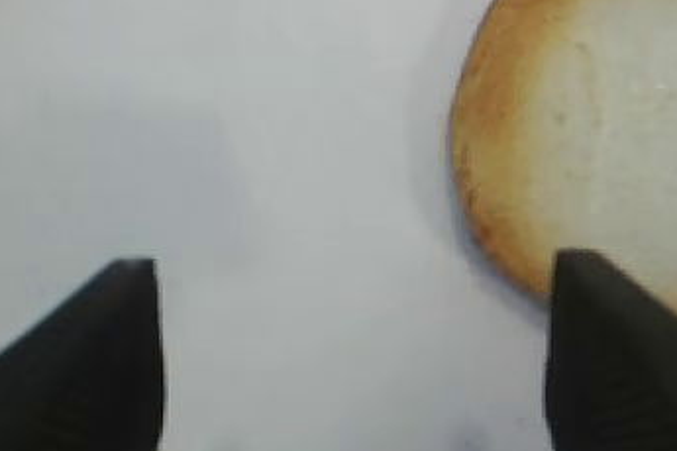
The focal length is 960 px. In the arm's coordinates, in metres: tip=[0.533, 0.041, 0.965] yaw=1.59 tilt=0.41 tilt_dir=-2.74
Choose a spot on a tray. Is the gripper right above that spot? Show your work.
Tray: at (179, 53)
Where the gripper would land: (415, 255)
Error right in the image ~ -0.057 m
Error up in the image ~ 0.049 m
Image right, in the arm's axes = (cos(yaw), sin(yaw)) = (cos(1.59), sin(1.59)) = (-0.019, 1.000)
Image up, in the arm's axes = (-sin(yaw), cos(yaw)) = (-1.000, -0.019)
Move = error right * image right + error up * image up = -0.057 * (-0.019, 1.000) + 0.049 * (-1.000, -0.019) = (-0.048, -0.058) m
Target = tip + move = (0.533, 0.041) + (-0.048, -0.058) = (0.485, -0.017) m
Length of the move = sqrt((-0.048)**2 + (-0.058)**2) = 0.075 m
Lined up (within 0.02 m)? 0.075 >= 0.02, so no
